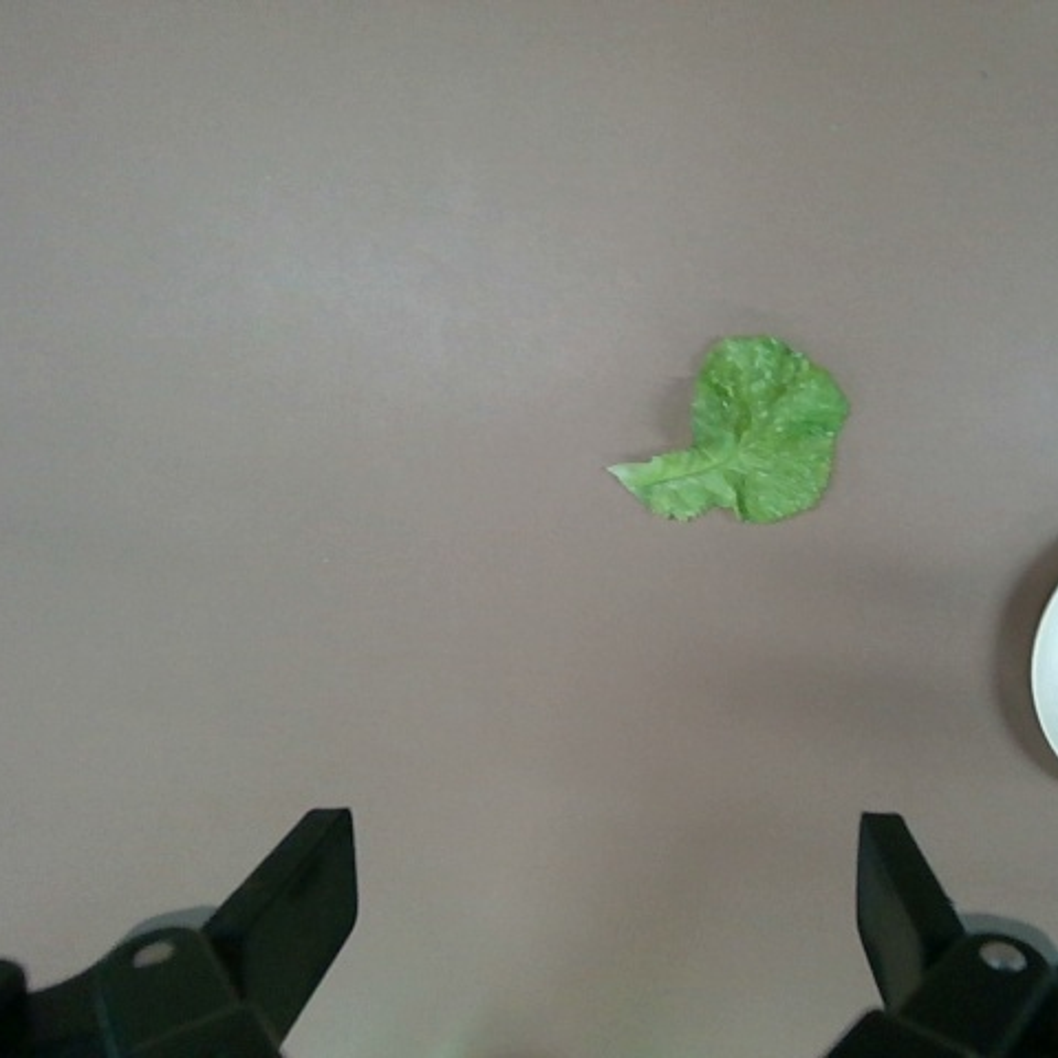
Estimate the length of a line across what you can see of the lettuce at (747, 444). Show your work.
Physical span ≈ 14.2 cm
Opposite edges: (685, 518), (815, 366)
Apparent span = √((815 − 685)² + (518 − 366)²) = 200 px
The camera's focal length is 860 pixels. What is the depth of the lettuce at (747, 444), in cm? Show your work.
Depth = focal length × physical span ÷ apparent span = 860 × 14.2 ÷ 200 = 61.1 cm
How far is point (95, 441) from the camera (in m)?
0.623
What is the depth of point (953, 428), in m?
0.611
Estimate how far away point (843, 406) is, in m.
0.605
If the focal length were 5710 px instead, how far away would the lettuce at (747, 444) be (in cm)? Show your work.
Depth = focal length × physical span ÷ apparent span = 5710 × 14.2 ÷ 200 = 405.4 cm
